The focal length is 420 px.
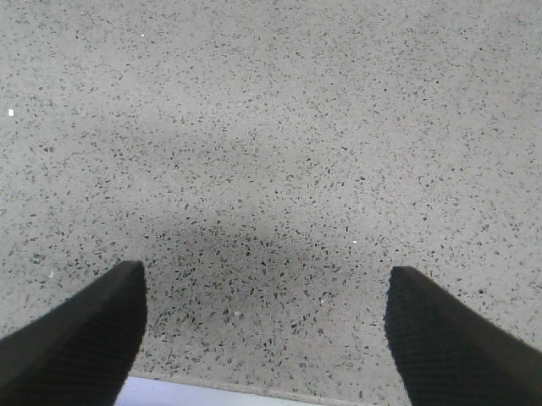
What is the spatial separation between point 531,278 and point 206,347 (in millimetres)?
192

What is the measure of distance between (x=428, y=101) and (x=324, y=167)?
0.309ft

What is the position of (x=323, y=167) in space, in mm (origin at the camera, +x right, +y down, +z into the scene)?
(36, -17, 267)

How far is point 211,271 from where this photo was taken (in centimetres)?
23.5

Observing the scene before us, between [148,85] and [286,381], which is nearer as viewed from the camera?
[286,381]

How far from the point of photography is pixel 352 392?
0.22m

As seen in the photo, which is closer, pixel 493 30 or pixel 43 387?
pixel 43 387

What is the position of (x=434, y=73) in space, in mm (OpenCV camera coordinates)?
(121, -88, 306)

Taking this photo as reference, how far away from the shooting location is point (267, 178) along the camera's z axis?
261 mm

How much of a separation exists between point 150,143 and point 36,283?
0.10 meters

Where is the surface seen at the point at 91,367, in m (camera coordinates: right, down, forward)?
(-0.036, 0.035, 0.085)

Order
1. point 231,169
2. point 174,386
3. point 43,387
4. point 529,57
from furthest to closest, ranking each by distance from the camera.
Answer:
point 529,57
point 231,169
point 174,386
point 43,387

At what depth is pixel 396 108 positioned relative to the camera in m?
0.29

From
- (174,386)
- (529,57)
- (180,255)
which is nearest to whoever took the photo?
(174,386)

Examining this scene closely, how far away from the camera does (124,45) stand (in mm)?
296

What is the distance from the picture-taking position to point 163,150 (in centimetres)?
26.4

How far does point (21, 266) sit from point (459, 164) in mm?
271

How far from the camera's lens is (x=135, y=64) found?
0.953 ft

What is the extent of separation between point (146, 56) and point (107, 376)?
0.814 feet

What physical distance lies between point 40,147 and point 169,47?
0.11 m

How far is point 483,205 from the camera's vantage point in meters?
0.27

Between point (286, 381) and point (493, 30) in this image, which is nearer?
point (286, 381)

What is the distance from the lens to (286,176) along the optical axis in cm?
26.3
